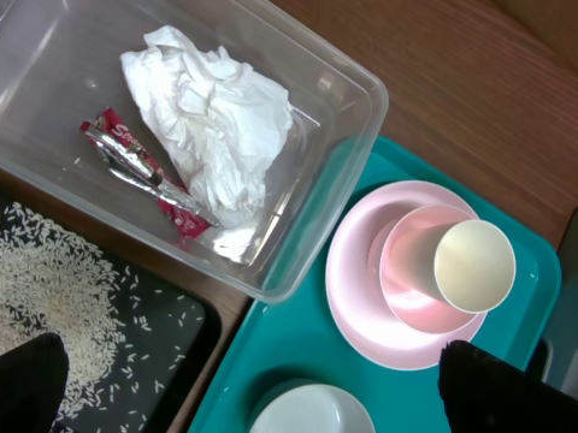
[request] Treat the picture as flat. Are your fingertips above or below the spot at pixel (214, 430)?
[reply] Above
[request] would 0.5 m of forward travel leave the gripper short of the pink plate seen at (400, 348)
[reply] Nope
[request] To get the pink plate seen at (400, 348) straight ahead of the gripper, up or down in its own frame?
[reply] down
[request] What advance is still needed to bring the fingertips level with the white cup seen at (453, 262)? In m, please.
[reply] 0.206
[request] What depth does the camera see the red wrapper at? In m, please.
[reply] 0.343
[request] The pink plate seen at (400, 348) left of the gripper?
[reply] Nope
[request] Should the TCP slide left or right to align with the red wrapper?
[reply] left
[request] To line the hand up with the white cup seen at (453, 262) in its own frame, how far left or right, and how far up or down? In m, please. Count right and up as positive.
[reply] (0.165, -0.105)
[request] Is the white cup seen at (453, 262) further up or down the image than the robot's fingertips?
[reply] Up
